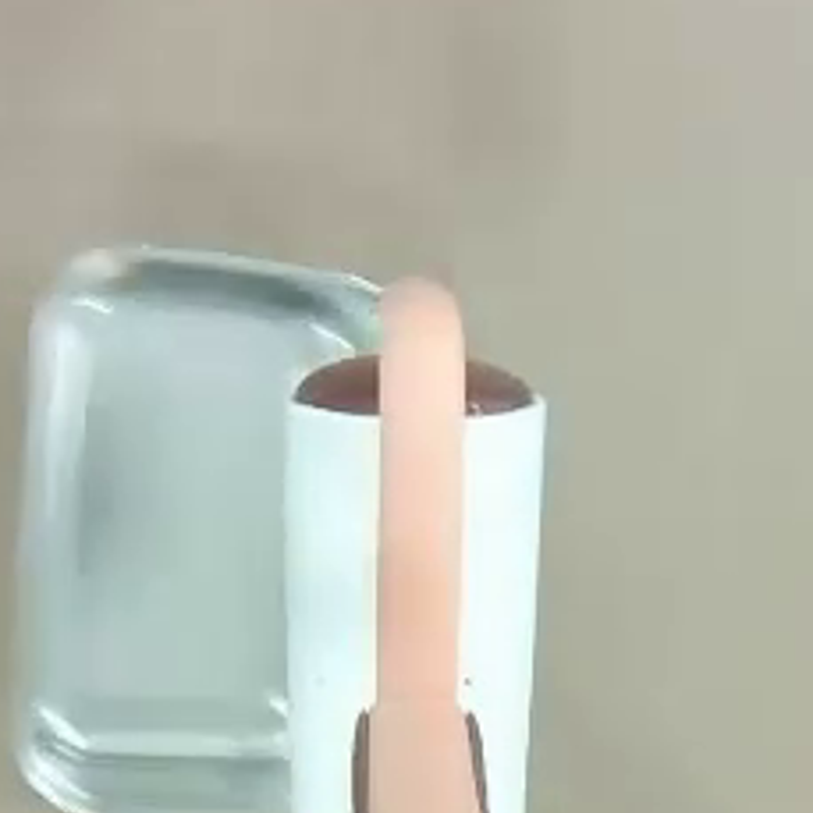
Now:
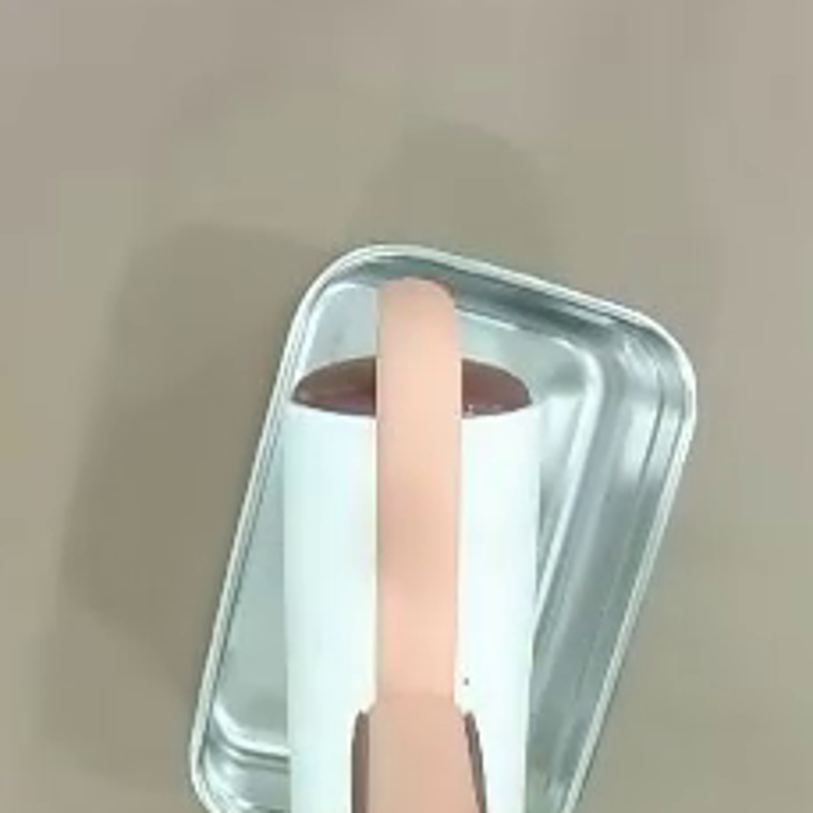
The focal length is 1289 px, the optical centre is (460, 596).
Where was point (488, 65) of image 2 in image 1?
[208, 85]
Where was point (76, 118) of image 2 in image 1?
out of view
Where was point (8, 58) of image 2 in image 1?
out of view
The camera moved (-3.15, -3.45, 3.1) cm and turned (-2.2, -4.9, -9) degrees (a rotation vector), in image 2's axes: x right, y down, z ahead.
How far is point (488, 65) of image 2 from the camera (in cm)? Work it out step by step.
Same point in image 1: (208, 85)
Lens distortion: too large to triangulate
Depth by eye ≈ 39.4 cm
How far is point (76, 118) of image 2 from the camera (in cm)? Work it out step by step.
Same point in image 1: out of view, so can't triangulate
Depth by eye ≈ 36.5 cm
